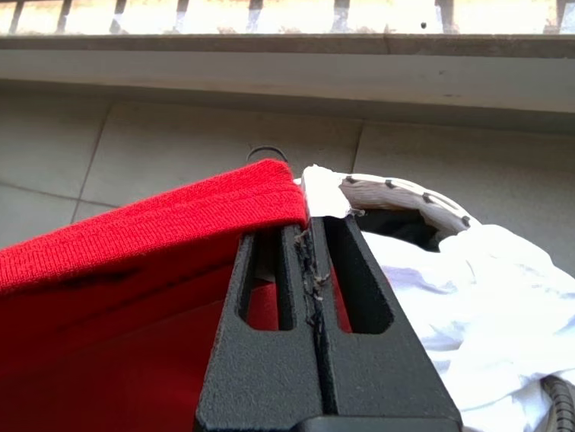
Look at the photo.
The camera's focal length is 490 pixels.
Operator: Does point x=76, y=62 appear closer to the camera than point x=385, y=56 in this picture? Return JSON.
Robot: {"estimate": false}
Operator: Give me the depth of point x=335, y=97. [centimetres] Return JSON.
Robot: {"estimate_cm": 82.8}
Operator: Tell me how far it is between point x=70, y=189 and point x=533, y=83. [centimetres] Return JSON.
Robot: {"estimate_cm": 94.5}
Operator: Need depth of point x=325, y=49 from the camera. [centimetres] Return JSON.
Robot: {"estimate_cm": 67.4}
Operator: Find the distance between point x=325, y=49 and point x=335, y=97. [centimetres] Return JSON.
Robot: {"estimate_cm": 15.9}
Operator: How far into the scene is point x=70, y=189, counting from the camera? [centimetres] Return JSON.
Robot: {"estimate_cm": 110.5}
Operator: please estimate depth for point x=533, y=83
[centimetres] Return JSON.
Robot: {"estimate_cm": 64.9}
